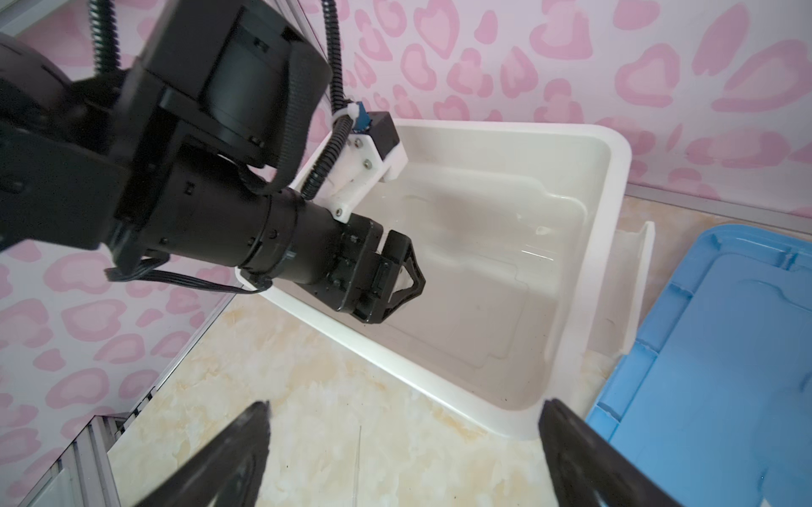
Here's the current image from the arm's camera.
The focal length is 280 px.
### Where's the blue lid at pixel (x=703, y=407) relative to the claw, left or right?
right

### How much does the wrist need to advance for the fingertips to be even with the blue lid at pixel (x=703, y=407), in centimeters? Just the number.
10.4

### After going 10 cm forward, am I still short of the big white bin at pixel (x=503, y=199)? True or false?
True

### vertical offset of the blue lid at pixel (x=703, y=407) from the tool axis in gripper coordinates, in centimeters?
down: 13.9

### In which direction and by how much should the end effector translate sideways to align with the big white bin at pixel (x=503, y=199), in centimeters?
right: 12.0

